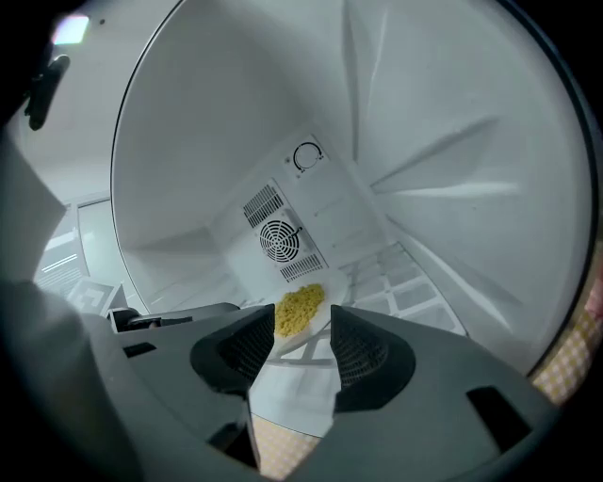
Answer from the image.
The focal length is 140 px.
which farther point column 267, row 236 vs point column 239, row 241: point column 239, row 241
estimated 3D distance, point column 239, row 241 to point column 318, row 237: 17.9 centimeters
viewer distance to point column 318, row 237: 23.4 centimeters
